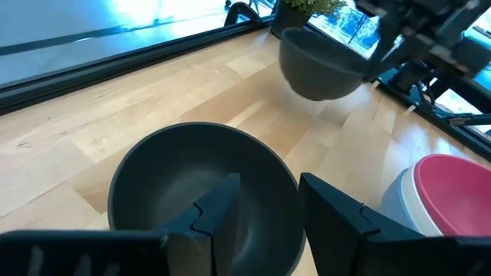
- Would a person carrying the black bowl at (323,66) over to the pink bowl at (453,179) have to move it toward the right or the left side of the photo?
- right
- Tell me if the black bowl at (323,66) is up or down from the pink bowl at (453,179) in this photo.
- up
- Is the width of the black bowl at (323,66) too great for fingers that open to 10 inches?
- no
